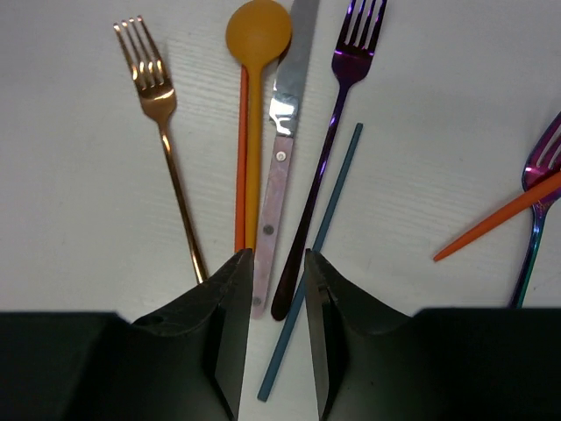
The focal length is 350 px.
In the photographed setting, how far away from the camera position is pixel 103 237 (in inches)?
9.04

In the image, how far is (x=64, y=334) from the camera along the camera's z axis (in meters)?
0.033

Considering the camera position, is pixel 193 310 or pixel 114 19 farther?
pixel 114 19

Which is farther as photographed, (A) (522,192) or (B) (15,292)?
(B) (15,292)

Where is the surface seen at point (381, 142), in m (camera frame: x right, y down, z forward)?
(0.064, -0.041, 0.212)

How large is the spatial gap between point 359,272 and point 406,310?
0.124 ft

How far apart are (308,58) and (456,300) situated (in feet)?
0.576

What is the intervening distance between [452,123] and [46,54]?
26.6 centimetres

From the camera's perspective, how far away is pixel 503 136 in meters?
0.206

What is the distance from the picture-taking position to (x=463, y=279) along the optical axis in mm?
212

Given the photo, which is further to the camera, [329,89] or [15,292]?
[15,292]

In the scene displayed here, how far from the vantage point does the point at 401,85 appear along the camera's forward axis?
8.24 inches

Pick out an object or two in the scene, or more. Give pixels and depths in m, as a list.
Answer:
- iridescent fork [543, 203]: 0.203 m
- thin blue stick [332, 202]: 0.215 m
- orange handle [496, 219]: 0.203 m

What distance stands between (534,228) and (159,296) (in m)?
0.239

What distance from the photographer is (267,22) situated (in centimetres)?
20.8

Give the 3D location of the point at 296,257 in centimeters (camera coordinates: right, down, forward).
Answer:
(1.2, 3.1, 21.9)

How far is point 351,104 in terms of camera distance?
0.212 m

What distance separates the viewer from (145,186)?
0.225m
